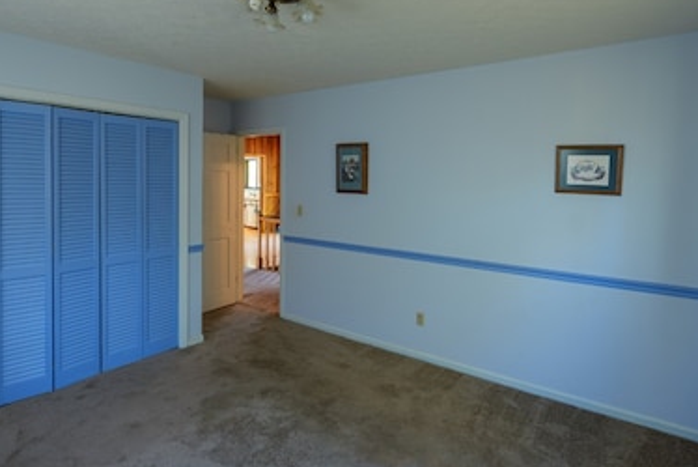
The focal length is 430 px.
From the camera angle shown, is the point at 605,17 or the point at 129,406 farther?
the point at 129,406

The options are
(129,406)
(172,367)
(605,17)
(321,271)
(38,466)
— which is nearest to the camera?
(605,17)

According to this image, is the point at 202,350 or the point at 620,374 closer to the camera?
the point at 620,374

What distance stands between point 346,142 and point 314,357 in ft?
6.35

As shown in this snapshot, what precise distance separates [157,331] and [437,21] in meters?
3.29

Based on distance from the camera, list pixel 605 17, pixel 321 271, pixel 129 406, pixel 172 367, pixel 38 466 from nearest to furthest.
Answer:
pixel 605 17 < pixel 38 466 < pixel 129 406 < pixel 172 367 < pixel 321 271

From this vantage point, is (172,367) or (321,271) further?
(321,271)

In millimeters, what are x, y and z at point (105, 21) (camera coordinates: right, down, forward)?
(-1374, -1231, 2484)

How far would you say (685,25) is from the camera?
2.12 metres

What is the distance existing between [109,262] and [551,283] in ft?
10.8

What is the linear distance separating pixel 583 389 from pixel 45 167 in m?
3.94

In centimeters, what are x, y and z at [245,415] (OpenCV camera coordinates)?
(-62, 113, 291)

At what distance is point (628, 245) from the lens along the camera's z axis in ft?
8.53

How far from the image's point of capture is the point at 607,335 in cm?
274

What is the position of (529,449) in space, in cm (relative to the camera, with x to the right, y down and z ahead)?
(105, 121, 250)

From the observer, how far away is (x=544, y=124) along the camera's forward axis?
9.32 feet

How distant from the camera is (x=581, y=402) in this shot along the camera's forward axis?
289 centimetres

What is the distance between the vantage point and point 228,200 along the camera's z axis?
4.90 metres

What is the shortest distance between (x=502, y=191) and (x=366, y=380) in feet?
5.75

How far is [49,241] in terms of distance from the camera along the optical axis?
316cm

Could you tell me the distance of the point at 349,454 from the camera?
2500 millimetres

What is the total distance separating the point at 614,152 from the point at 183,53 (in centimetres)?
301

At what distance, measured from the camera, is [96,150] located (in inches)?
130
